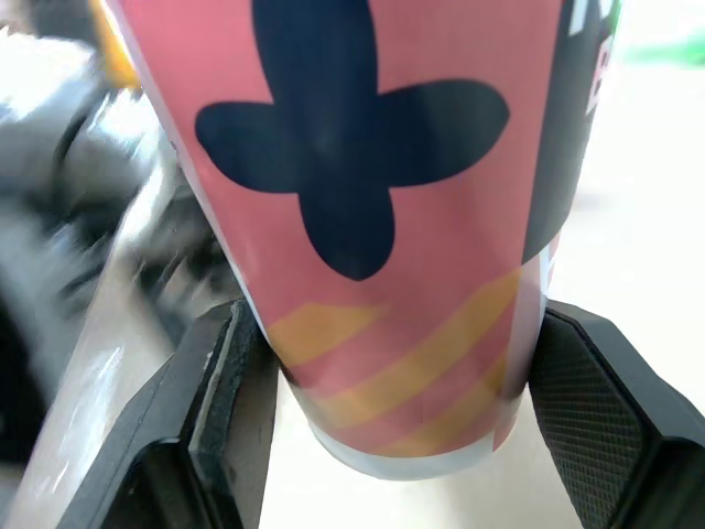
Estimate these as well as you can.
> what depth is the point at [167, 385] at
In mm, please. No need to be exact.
62 mm.
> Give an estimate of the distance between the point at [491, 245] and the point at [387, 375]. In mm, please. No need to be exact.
26 mm.
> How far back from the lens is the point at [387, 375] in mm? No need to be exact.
67 mm.
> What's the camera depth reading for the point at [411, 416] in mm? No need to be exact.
73 mm.
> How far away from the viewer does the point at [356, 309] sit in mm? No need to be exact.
60 mm.
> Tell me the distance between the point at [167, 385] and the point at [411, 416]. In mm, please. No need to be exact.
39 mm.
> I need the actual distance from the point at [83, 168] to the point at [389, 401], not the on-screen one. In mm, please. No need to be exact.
238 mm.
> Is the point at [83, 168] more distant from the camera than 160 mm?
Yes.
